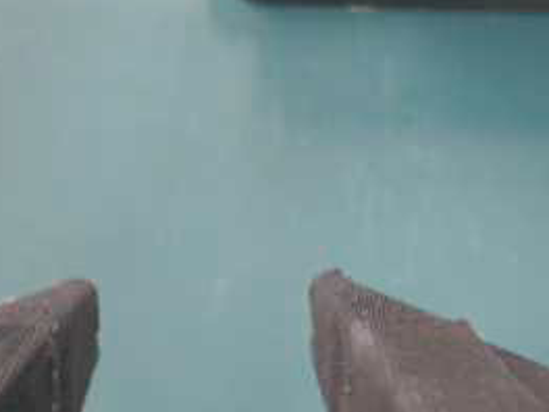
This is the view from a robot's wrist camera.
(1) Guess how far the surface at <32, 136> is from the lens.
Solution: 304 millimeters.
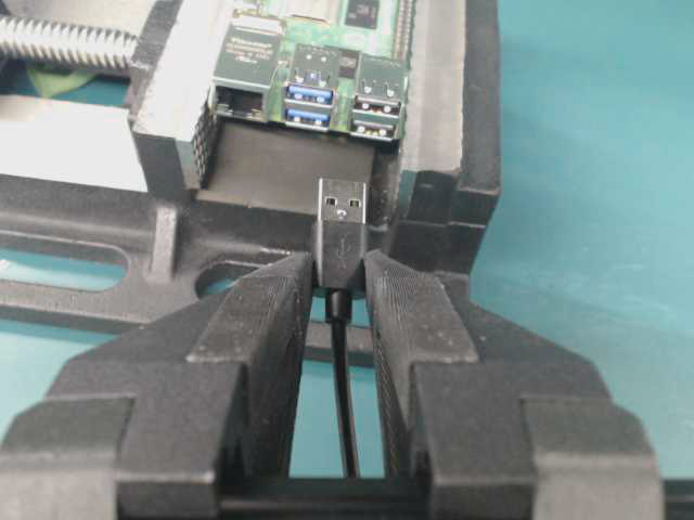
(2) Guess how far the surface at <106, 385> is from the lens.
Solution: 81 millimeters.
